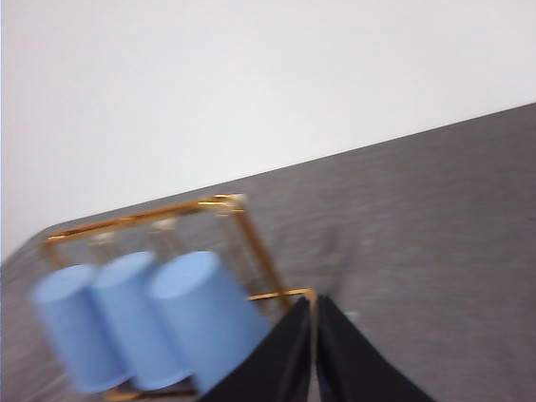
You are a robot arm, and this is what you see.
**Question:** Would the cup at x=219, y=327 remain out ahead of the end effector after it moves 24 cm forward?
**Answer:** no

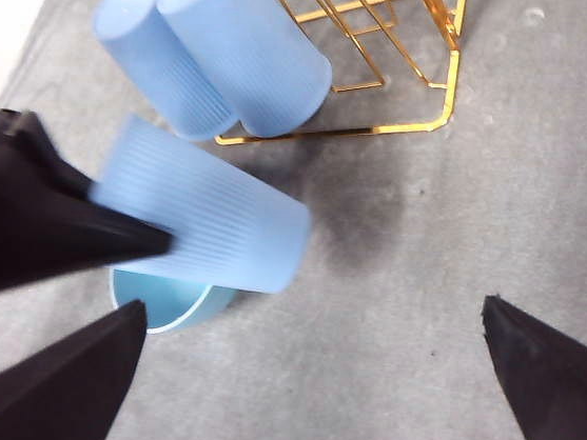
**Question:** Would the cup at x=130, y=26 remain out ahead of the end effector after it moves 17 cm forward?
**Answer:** yes

